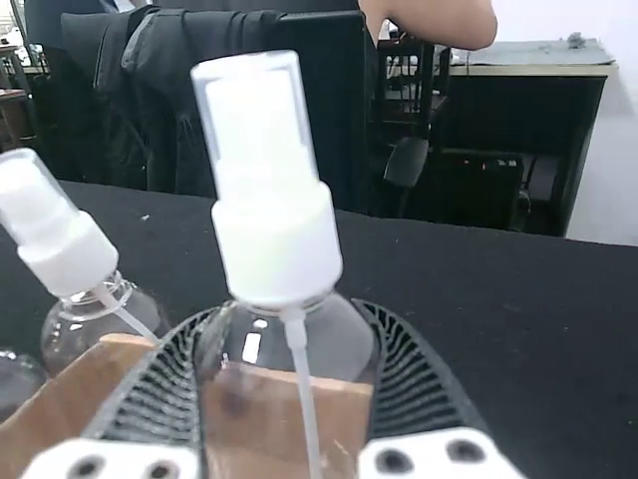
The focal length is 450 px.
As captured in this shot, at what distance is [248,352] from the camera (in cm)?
10.2

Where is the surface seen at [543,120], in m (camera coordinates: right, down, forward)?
(0.737, -0.370, 1.455)

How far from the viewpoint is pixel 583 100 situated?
139.2 cm

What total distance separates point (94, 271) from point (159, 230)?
237 millimetres

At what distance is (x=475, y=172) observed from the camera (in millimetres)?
1534

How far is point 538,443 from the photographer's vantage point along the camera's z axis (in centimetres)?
19.7

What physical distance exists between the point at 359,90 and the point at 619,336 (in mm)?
440

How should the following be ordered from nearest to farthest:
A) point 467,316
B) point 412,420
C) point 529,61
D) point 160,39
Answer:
point 412,420, point 467,316, point 160,39, point 529,61

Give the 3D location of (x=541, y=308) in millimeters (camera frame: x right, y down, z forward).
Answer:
(135, 43, 268)

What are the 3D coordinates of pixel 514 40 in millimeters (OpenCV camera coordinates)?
(724, -703, 1635)

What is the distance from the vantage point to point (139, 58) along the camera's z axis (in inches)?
21.15

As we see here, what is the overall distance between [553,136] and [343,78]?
116.6 centimetres

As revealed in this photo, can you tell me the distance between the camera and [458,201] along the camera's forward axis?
1.614 metres

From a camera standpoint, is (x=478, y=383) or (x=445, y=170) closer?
(x=478, y=383)

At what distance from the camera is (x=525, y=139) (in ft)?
4.927

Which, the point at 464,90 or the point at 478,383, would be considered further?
the point at 464,90

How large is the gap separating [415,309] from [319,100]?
0.396 metres

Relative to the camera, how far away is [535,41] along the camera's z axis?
62.59 inches

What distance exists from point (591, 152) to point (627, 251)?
1.438 meters

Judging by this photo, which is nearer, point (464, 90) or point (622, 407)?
point (622, 407)

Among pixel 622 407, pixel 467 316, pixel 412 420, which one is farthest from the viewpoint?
pixel 467 316

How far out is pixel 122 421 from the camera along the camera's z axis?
0.272 feet

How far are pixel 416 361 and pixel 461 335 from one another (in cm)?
16.8
